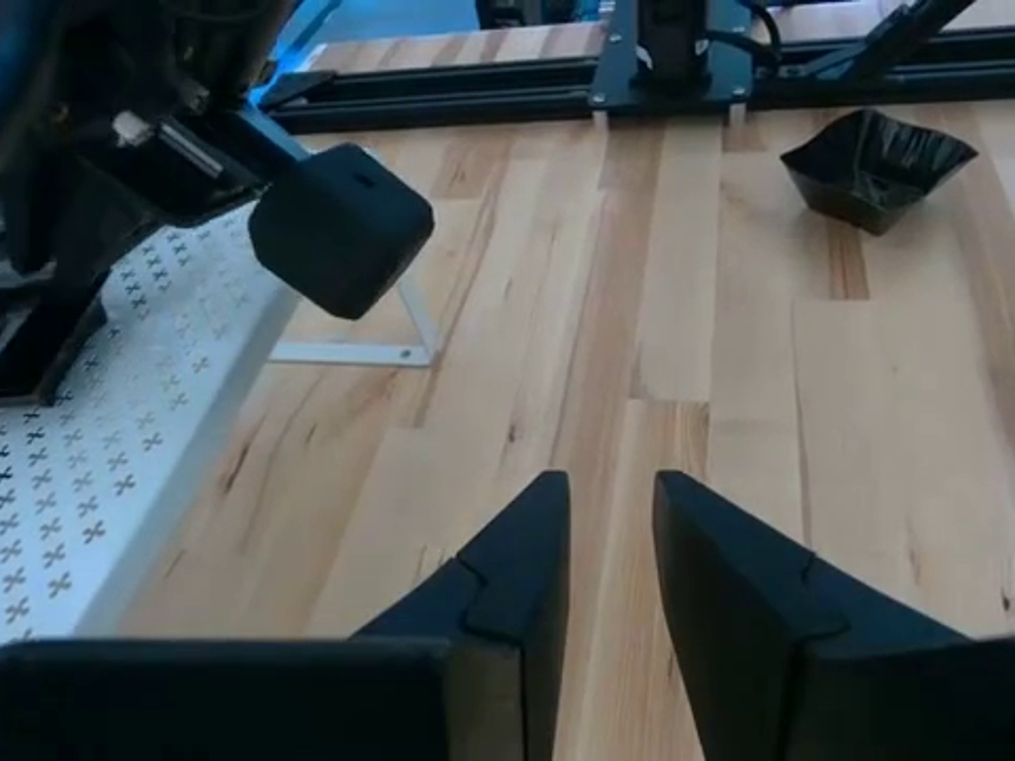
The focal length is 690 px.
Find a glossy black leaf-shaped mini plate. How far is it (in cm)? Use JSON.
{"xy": [870, 168], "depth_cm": 45.3}
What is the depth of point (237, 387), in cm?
23.4
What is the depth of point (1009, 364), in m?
0.35
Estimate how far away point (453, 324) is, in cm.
43.2
